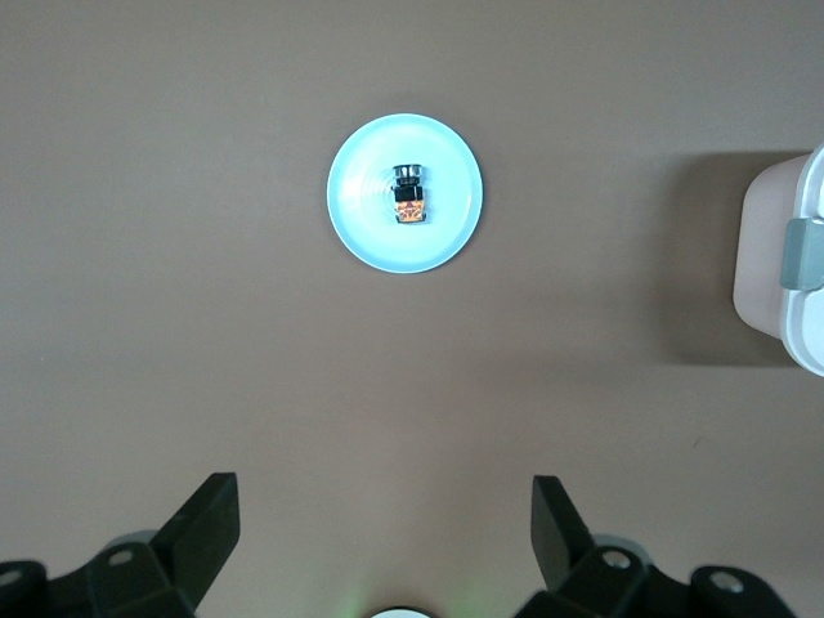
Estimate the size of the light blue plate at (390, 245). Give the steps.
Actual size: about 18.5 cm
Opposite edges: (404, 113), (404, 272)
Apparent size = 272 - 113 = 159 px
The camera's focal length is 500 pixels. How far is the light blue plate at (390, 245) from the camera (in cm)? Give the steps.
Depth = focal length * actual size / apparent size = 500 * 18.5 / 159 = 58.2 cm
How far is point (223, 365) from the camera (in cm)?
66.2
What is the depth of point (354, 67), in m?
0.590
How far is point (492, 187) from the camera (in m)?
0.603
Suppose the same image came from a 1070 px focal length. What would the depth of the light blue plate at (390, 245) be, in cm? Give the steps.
Depth = focal length * actual size / apparent size = 1070 * 18.5 / 159 = 124.5 cm
